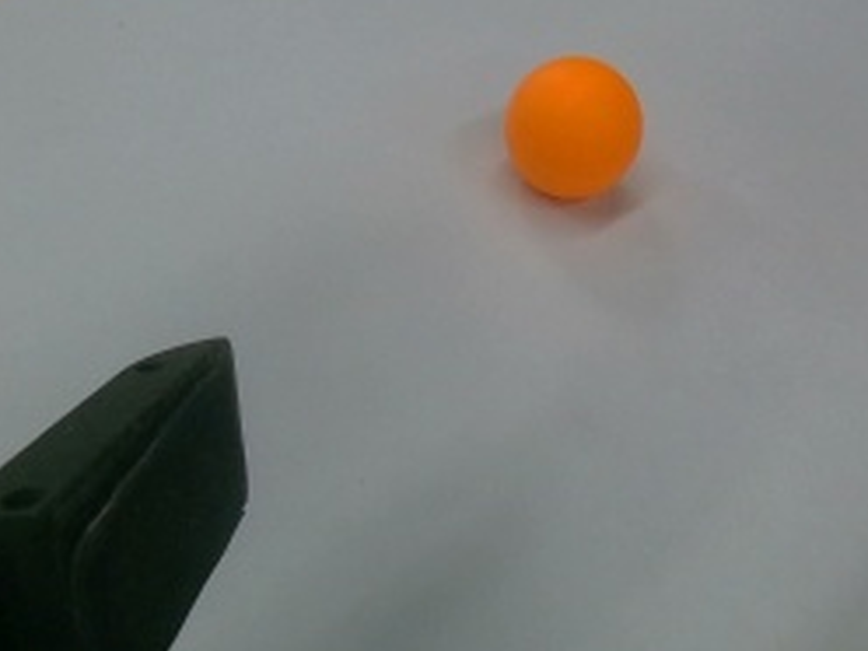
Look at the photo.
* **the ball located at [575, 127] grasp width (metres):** 0.038
